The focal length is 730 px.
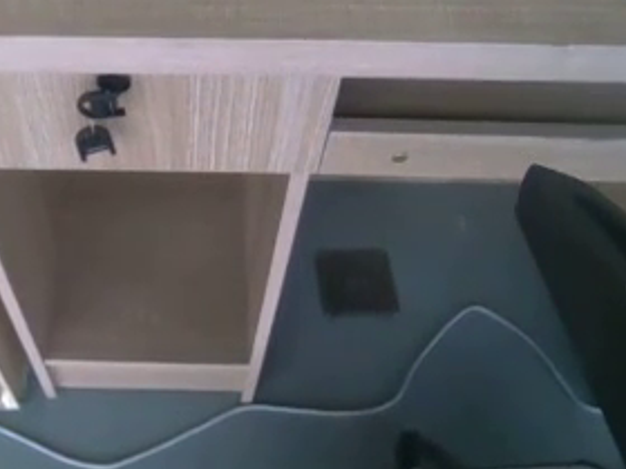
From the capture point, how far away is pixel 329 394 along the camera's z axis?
3.519ft

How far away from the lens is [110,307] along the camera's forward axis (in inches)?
37.69

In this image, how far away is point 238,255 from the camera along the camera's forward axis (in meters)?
1.04

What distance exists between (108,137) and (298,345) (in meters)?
0.68

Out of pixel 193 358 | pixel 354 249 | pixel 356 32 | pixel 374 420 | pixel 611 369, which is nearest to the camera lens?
pixel 611 369

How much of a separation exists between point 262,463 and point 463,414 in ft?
0.97

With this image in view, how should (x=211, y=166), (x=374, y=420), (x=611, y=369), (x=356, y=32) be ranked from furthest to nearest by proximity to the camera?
(x=374, y=420) > (x=211, y=166) > (x=356, y=32) > (x=611, y=369)

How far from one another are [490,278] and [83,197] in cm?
64.4

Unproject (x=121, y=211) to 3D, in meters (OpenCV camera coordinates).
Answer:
(-0.277, -0.033, 1.039)

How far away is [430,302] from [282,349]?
0.25 m

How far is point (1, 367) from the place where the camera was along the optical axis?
2.840 ft

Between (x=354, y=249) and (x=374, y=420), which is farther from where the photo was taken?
(x=354, y=249)

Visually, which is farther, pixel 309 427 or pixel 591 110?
pixel 309 427

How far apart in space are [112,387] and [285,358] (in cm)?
25.4

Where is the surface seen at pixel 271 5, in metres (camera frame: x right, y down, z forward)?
(-0.026, -0.137, 0.443)

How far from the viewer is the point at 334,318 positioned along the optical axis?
3.727ft

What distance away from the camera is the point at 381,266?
1.20 metres

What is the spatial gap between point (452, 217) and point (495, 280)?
12.3cm

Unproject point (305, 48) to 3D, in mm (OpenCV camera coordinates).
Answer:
(-6, -108, 435)

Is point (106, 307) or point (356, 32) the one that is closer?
point (356, 32)

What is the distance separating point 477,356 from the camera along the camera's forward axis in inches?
45.40

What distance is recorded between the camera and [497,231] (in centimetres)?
128.2

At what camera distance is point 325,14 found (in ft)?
1.47
